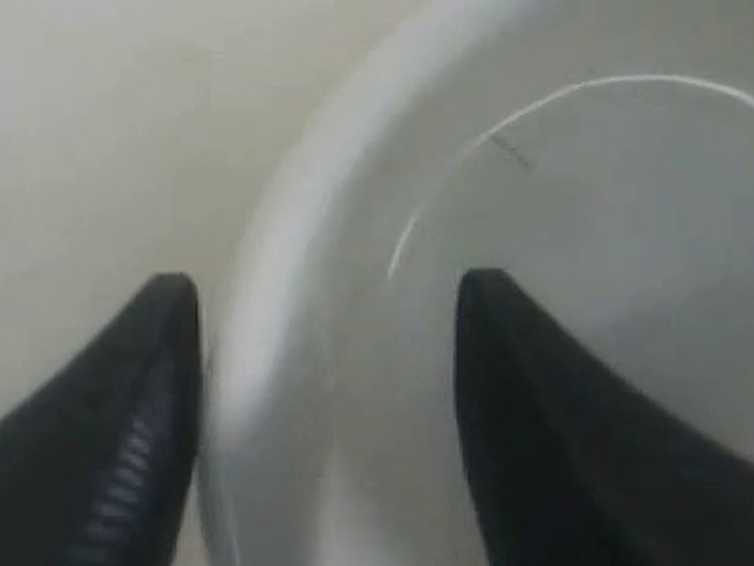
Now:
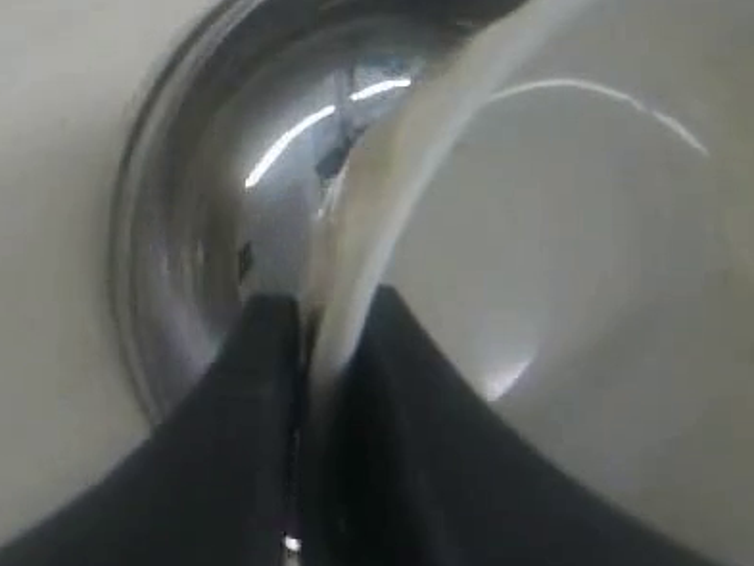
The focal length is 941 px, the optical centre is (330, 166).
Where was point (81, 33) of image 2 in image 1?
out of view
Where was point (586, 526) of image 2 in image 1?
on the gripper
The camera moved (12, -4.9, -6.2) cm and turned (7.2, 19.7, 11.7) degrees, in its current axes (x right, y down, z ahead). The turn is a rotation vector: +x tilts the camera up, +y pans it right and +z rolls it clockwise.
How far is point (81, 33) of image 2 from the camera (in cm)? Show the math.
Same point in image 1: out of view, so can't triangulate
Estimated depth: about 25.5 cm
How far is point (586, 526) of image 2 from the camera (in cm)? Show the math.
Same point in image 1: it moves with the camera, so can't triangulate
Estimated depth: about 6.9 cm
